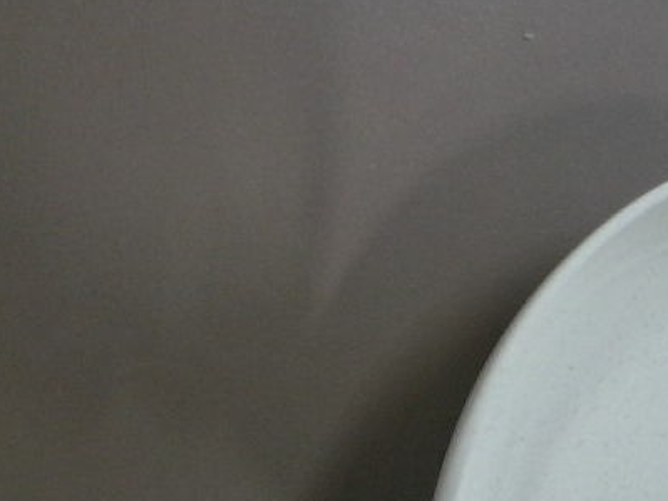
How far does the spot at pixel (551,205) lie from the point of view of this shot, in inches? 7.8 in
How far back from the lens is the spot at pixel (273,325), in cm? 17.9 cm
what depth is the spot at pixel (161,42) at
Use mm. 175 mm
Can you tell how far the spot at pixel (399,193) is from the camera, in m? 0.188 m
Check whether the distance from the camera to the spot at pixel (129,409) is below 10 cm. no
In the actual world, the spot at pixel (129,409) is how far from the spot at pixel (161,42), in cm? 8.1 cm
